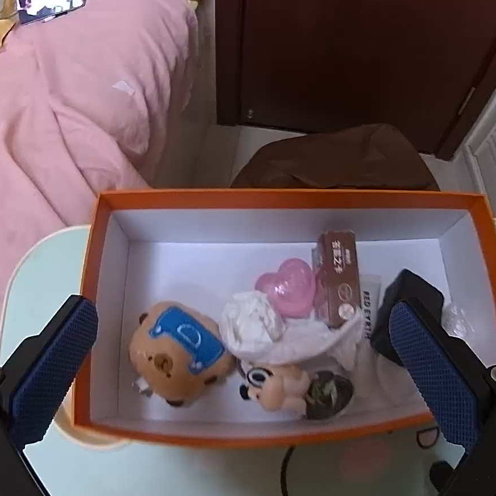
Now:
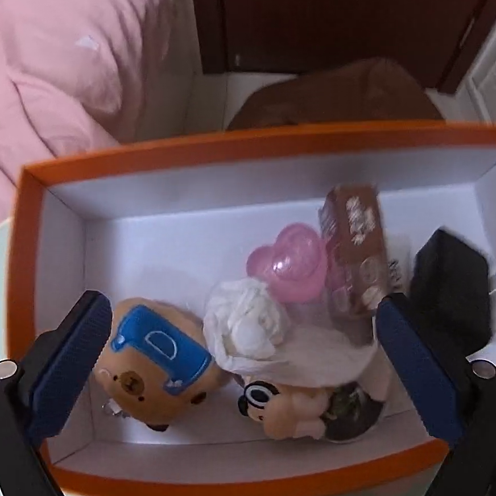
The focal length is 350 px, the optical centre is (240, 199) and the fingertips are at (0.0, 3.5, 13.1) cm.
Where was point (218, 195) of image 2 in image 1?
[236, 232]
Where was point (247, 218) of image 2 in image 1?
[257, 251]
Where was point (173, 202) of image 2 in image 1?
[201, 233]
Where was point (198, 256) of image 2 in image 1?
[216, 276]
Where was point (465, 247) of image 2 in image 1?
[425, 284]
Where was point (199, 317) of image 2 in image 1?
[215, 321]
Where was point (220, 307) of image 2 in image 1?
[231, 310]
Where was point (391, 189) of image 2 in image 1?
[370, 238]
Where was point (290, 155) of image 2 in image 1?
[294, 207]
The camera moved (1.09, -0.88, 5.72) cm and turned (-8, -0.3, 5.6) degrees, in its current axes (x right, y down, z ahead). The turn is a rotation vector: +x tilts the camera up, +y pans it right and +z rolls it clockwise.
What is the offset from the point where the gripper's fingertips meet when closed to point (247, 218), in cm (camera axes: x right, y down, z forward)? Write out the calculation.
In image 1: (257, 251)
Lens distortion: small
Without the rotation = (257, 251) rotated by (8, 0.3, -5.6) degrees = (261, 200)
Shift in y = 200 - 218 = -18 px
Pixels from centre = 200 - 199 = 1 px
Depth = (focal length · move down - pixels from centre · move ahead) / shift = (350 · (-0.88) - 1 · 5.72) / (-18) = (-308 - 5.72) / (-18) = -313.72 / (-18) = 17.4 cm
Right of the camera = (x - centre x) · depth / focal length = (247 - 240) · 17.4 / 350 = 0.3 cm
Down from the camera = (y - centre y) · depth / focal length = (218 - 199) · 17.4 / 350 = 0.9 cm
Offset = (right, down, depth) - fingertips = (0.3, 0.9, 17.4) - (0.0, 3.5, 13.1) = (0.3, -2.6, 4.3) cm
Between the fingers? no
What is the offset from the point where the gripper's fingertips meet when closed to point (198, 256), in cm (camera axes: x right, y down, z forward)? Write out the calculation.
In image 1: (216, 276)
Lens distortion: small
Without the rotation = (216, 276) rotated by (8, 0.3, -5.6) degrees = (223, 228)
Shift in y = 228 - 256 = -28 px
Pixels from centre = 228 - 199 = 29 px
Depth = (focal length · move down - pixels from centre · move ahead) / shift = (350 · (-0.88) - 29 · 5.72) / (-28) = (-308 - 165.88) / (-28) = -473.88 / (-28) = 16.9 cm
Right of the camera = (x - centre x) · depth / focal length = (198 - 240) · 16.9 / 350 = -2.0 cm
Down from the camera = (y - centre y) · depth / focal length = (256 - 199) · 16.9 / 350 = 2.8 cm
Offset = (right, down, depth) - fingertips = (-2.0, 2.8, 16.9) - (0.0, 3.5, 13.1) = (-2.0, -0.7, 3.8) cm
Between the fingers? no
